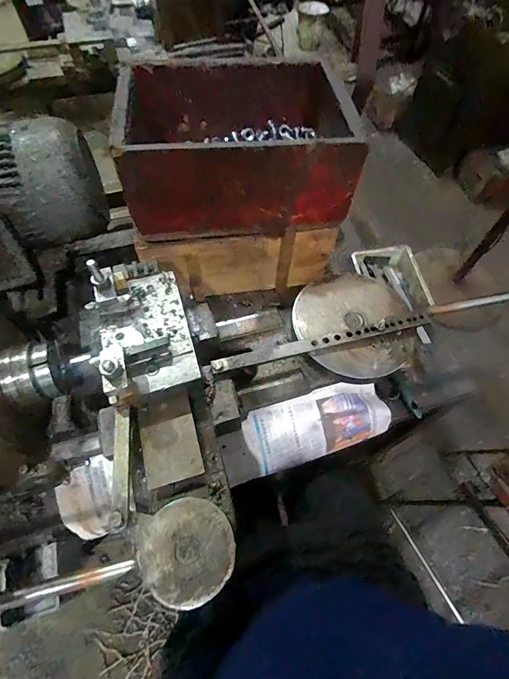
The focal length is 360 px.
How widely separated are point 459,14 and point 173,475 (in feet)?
7.683

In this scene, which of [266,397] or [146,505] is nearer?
[146,505]

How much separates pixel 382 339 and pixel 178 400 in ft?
1.012

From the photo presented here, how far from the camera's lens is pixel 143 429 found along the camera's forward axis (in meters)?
0.448

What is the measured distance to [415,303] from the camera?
72.9cm

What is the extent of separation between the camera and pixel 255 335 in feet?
1.903

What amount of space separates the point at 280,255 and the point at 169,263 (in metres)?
0.201

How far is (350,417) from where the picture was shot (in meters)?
0.592

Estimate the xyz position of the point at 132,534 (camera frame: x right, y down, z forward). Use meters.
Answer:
(-0.133, 0.212, 0.386)

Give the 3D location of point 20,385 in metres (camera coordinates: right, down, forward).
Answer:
(-0.256, 0.051, 0.389)

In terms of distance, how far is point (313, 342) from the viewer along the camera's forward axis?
1.701ft

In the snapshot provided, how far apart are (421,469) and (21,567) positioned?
1158mm

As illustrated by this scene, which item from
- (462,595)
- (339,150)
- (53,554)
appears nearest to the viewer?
(339,150)

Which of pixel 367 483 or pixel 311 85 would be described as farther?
pixel 367 483

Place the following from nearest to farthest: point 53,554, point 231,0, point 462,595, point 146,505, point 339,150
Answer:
point 146,505
point 339,150
point 53,554
point 231,0
point 462,595

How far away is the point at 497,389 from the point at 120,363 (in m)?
1.744

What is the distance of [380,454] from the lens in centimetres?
128.4

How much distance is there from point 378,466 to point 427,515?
8.39 inches

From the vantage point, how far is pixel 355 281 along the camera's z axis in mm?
587

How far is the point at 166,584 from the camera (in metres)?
0.361

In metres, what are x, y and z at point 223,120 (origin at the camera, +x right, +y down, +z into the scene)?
(-0.058, -0.402, 0.654)

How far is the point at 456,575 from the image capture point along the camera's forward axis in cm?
114.8

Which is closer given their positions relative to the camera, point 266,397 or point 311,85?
point 266,397
